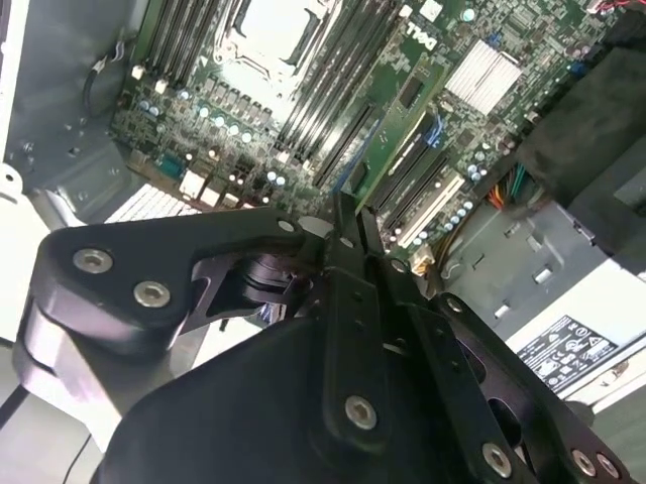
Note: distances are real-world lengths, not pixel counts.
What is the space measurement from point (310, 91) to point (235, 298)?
0.264 meters

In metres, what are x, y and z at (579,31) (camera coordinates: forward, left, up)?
(0.297, -0.194, 0.156)

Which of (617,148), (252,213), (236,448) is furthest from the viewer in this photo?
(617,148)

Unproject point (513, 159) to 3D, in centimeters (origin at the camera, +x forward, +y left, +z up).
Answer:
(33.1, -16.0, 6.7)

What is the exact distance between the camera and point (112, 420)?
0.063 metres

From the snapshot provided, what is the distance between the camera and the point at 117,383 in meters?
0.065

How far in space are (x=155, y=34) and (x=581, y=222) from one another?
0.337 meters

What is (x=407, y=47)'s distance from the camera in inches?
12.22

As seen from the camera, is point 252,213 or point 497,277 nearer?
point 252,213

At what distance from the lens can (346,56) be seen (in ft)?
1.034

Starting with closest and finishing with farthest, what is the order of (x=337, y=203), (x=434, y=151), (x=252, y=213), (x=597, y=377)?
(x=252, y=213)
(x=337, y=203)
(x=597, y=377)
(x=434, y=151)

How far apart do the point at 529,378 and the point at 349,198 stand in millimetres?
88

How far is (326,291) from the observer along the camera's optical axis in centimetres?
9.2

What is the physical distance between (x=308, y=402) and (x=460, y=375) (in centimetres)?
3.4

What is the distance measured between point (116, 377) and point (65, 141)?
0.279 meters

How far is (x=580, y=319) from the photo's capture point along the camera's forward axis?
10.03 inches

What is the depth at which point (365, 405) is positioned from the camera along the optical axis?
0.215ft

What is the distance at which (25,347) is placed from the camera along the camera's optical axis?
3.05 inches

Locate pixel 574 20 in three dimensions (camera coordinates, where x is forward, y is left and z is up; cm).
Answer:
(29.3, -18.8, 16.3)

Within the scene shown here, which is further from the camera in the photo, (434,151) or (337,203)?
(434,151)

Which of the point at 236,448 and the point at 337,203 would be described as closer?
the point at 236,448

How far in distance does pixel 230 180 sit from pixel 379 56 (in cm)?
17.2

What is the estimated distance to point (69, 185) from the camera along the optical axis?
10.31 inches
